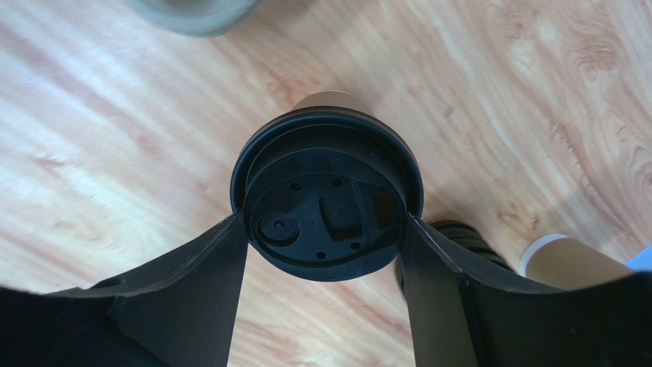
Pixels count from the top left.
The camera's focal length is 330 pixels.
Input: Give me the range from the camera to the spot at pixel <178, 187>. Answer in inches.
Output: ~10.5 in
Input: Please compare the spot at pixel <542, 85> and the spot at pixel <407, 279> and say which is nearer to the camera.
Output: The spot at pixel <407, 279>
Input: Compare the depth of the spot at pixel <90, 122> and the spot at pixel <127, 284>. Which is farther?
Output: The spot at pixel <90, 122>
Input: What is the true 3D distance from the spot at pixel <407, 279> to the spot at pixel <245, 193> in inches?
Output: ~2.9 in
